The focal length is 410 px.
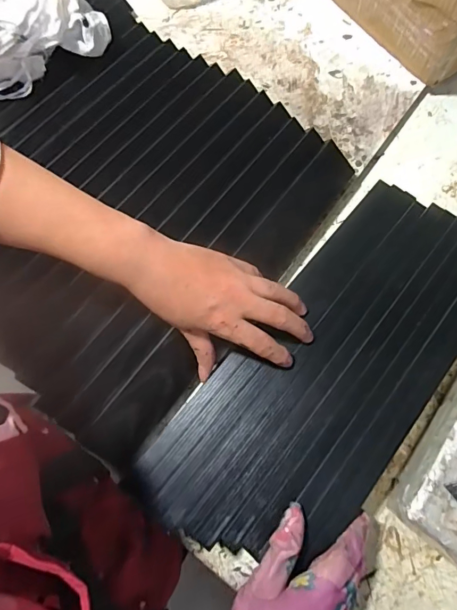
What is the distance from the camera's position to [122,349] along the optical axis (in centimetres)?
40.7

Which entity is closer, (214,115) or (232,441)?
(232,441)

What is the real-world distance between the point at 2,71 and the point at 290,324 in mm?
425

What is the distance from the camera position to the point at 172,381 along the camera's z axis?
407 millimetres

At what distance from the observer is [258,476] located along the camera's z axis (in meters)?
0.369

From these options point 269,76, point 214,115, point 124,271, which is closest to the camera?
point 124,271

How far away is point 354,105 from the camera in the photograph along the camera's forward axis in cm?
50.7

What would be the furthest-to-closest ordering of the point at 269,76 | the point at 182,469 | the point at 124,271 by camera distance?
the point at 269,76 > the point at 182,469 > the point at 124,271

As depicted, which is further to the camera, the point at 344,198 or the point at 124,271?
the point at 344,198

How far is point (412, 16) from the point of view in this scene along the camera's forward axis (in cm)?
45.6

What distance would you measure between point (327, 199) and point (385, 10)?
10.81 inches

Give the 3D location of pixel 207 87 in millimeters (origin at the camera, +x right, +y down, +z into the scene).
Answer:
(-25, -266, 485)

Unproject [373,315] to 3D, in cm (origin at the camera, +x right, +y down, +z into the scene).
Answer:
(14.4, 0.9, 39.6)

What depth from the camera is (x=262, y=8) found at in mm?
561

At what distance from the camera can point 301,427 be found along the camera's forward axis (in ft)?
1.234

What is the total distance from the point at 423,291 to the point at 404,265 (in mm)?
33

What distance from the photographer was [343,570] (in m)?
0.327

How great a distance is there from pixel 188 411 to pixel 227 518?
92 millimetres

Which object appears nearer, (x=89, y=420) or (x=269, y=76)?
(x=89, y=420)

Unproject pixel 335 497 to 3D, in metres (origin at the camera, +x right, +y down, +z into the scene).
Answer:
(0.093, 0.161, 0.359)

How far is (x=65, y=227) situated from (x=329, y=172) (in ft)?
0.949

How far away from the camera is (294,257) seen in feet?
1.500

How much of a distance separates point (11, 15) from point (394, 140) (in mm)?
459
